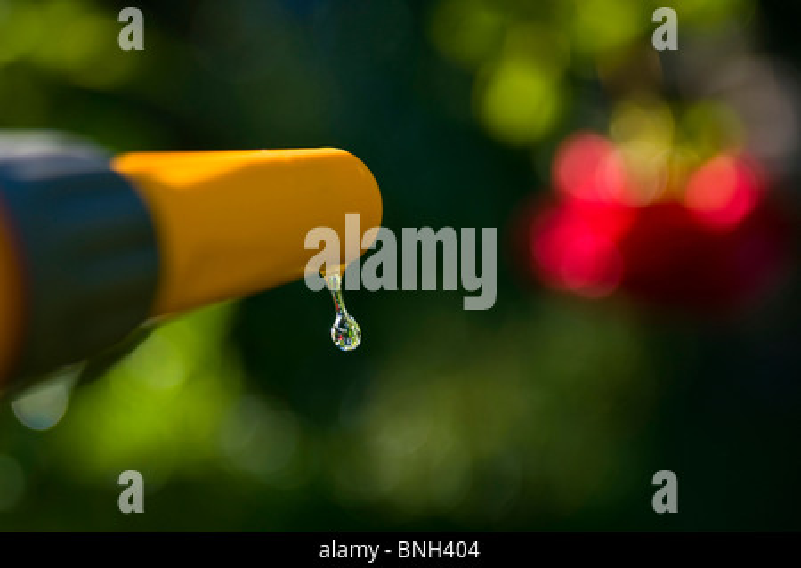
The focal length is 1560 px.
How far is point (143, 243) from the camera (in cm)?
17.6
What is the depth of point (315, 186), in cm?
18.5
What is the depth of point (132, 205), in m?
0.176
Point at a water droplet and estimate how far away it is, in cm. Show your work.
Location: (342, 319)
Edges: (331, 275), (349, 349)
Apparent size = √((349 − 331)² + (349 − 275)²) = 76 px
Actual size ≈ 1.3 cm
Distance = focal length × actual size / apparent size = 1560 × 1.3 / 76 = 26.7 cm
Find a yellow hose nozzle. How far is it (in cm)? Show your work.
Location: (244, 216)
Edges: (155, 230), (376, 187)
Apparent size = √((376 − 155)² + (230 − 187)²) = 225 px
Actual size ≈ 2.6 cm
Distance = focal length × actual size / apparent size = 1560 × 2.6 / 225 = 18.0 cm
